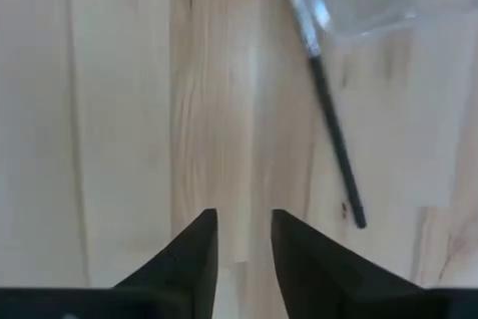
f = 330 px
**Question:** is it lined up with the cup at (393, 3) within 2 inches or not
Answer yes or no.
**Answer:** no

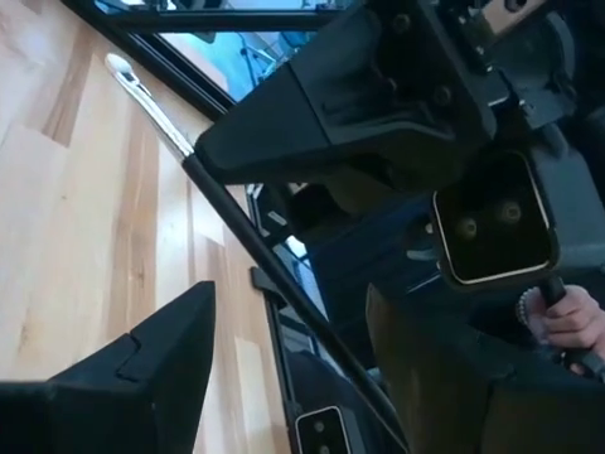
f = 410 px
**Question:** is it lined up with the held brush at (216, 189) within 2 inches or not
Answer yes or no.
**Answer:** yes

